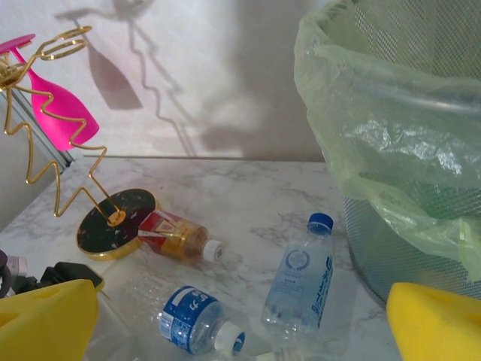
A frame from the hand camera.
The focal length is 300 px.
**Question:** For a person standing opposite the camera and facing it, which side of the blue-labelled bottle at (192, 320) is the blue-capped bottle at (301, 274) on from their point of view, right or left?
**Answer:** Left

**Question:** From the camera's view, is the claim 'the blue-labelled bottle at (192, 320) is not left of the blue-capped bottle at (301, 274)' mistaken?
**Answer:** Yes

